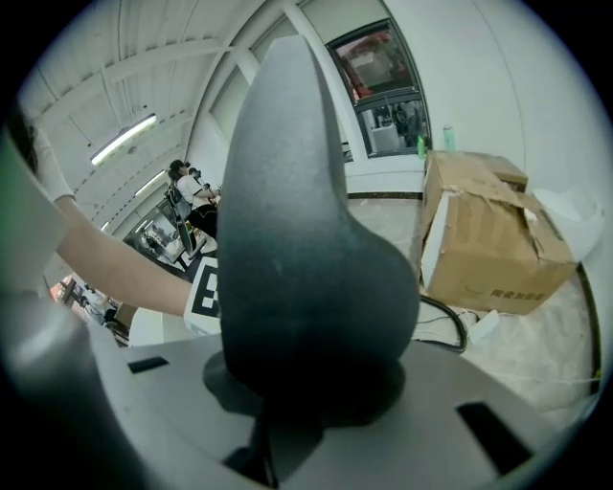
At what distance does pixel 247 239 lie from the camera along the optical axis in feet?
0.18

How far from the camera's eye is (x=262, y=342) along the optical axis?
0.06m

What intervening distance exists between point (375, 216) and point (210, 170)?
14.199 ft

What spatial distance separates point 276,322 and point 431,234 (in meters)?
0.65

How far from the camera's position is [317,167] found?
54mm

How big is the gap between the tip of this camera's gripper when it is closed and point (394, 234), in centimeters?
129.1

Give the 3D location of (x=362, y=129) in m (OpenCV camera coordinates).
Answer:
(0.632, -1.353, 1.343)

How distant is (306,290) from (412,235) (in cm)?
132.8

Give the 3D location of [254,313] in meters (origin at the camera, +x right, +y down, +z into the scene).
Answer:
(-0.022, 0.028, 0.054)

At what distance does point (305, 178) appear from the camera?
0.06 metres

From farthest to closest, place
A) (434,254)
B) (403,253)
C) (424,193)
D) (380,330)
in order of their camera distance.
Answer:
1. (403,253)
2. (424,193)
3. (434,254)
4. (380,330)

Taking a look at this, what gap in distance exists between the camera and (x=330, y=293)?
0.06 metres

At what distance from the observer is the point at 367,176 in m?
1.49

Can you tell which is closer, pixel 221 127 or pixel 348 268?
pixel 348 268

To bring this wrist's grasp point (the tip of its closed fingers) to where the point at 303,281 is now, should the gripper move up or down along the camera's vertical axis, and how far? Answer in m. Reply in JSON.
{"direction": "up", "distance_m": 0.039}

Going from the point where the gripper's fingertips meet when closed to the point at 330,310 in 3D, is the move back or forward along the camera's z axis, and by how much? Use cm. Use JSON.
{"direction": "back", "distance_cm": 5.2}

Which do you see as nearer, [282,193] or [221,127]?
[282,193]

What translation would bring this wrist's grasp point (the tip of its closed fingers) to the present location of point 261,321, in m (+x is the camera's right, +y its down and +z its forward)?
(-0.012, -0.022, -0.052)

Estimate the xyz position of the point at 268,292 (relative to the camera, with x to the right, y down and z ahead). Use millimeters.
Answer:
(-15, 18, 55)

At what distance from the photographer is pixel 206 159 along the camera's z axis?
304.5 centimetres

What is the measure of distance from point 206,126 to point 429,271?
4258mm

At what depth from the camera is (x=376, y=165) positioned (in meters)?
1.37

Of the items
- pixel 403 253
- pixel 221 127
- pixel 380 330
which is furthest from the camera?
pixel 221 127

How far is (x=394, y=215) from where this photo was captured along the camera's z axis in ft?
4.29

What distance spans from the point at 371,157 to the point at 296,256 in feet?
6.61

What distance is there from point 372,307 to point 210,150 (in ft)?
14.07

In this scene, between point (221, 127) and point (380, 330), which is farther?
point (221, 127)
